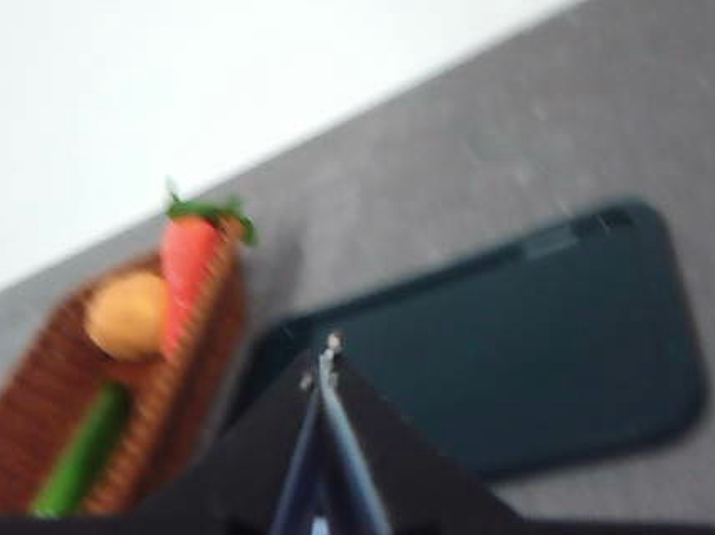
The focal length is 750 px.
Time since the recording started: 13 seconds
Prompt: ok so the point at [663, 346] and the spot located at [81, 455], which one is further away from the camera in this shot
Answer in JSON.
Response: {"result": "spot located at [81, 455]"}

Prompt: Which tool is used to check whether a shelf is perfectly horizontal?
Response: a spirit level

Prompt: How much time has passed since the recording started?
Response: 13 seconds have passed since the recording started.

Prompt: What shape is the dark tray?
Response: a rectangle with rounded corners

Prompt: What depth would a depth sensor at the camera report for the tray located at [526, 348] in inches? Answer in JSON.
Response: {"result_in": 15.1}

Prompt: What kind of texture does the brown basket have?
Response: a woven, ridged texture

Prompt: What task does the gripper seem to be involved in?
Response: It seems to be moving produce-like items between a basket and a tray.

